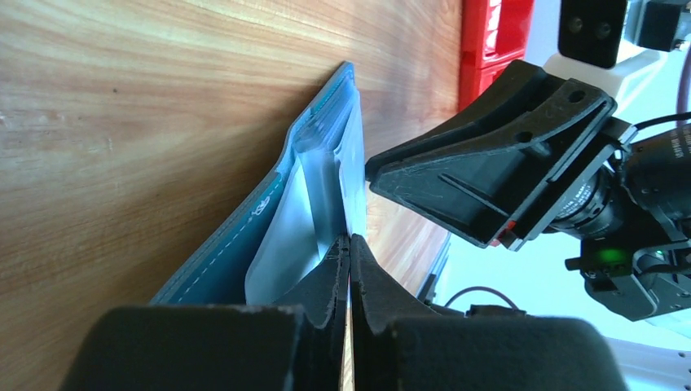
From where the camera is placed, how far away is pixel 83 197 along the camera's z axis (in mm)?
77

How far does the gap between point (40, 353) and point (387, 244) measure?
0.261 m

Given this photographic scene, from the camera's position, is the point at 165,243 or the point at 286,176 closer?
the point at 165,243

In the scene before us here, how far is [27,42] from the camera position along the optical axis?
64mm

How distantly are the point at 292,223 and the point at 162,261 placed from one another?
42 mm

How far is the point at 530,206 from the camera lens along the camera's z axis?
201 mm

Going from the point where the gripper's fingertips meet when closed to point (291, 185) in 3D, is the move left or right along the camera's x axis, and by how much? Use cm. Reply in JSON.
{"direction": "left", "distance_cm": 2.0}

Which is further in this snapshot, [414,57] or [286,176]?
[414,57]

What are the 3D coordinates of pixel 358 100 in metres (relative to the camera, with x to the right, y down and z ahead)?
(0.003, -0.050, 0.177)

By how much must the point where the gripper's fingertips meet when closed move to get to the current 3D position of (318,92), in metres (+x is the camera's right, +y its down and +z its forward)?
(-0.014, -0.066, 0.011)

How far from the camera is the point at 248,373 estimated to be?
2.9 cm

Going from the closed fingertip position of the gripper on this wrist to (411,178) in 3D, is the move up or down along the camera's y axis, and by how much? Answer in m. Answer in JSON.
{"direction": "up", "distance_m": 0.028}

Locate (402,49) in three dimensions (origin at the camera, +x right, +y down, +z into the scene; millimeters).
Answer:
(37, -110, 257)

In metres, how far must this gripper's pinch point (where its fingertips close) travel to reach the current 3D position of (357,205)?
0.023

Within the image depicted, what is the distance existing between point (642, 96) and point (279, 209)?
714 mm

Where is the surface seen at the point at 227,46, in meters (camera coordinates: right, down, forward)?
(-0.038, -0.047, 0.107)

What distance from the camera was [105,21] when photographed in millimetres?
75

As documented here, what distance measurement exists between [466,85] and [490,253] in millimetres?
407

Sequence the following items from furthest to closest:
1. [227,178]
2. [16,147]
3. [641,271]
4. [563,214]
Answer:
1. [641,271]
2. [563,214]
3. [227,178]
4. [16,147]

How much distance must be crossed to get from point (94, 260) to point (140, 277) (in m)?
0.015

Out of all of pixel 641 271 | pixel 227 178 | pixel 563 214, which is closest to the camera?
pixel 227 178

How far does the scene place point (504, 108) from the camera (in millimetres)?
201

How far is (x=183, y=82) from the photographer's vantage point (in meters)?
0.095

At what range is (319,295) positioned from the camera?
8.3 centimetres

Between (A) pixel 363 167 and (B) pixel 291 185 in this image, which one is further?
(A) pixel 363 167

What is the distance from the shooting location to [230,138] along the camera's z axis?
11.5 cm
